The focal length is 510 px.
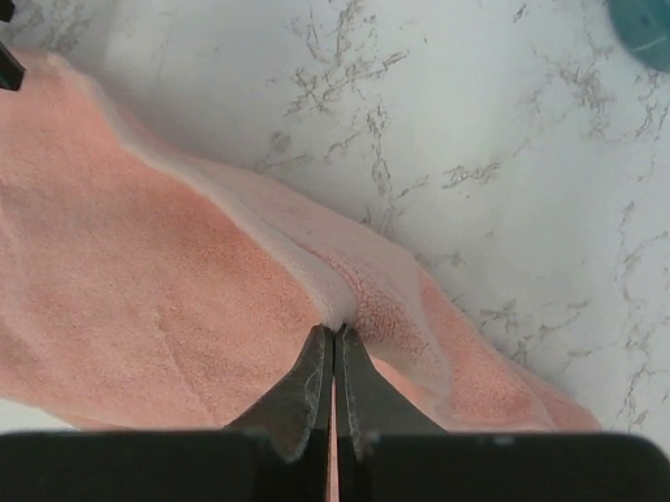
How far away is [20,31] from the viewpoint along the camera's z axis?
0.306 metres

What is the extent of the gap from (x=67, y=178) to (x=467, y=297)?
25.8 centimetres

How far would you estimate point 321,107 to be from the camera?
32.0 centimetres

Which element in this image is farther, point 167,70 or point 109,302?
point 167,70

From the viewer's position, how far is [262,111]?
317 millimetres

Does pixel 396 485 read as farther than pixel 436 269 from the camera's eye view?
No

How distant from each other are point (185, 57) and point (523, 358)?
28.9 cm

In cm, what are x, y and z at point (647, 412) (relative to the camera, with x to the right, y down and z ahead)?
(21.7, 11.2, 34.3)

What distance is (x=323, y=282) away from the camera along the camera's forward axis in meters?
0.158

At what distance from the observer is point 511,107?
12.91 inches

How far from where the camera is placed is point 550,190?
1.088ft

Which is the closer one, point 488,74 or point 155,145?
point 155,145

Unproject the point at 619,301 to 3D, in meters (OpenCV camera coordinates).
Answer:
(0.193, 0.034, 0.338)

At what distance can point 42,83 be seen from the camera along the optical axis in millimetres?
303

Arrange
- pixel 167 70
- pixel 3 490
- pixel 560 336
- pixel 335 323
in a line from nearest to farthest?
pixel 3 490
pixel 335 323
pixel 167 70
pixel 560 336

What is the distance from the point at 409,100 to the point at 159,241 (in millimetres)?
174

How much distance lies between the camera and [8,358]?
0.277m

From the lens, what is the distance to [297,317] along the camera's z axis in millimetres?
275

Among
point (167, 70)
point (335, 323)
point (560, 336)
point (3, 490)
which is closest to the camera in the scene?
point (3, 490)

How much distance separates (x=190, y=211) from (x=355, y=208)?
0.333 ft

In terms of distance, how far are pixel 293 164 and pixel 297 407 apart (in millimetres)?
247

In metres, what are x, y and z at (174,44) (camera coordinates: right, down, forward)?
(-0.097, -0.125, 0.312)

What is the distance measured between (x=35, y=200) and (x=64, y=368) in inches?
4.02
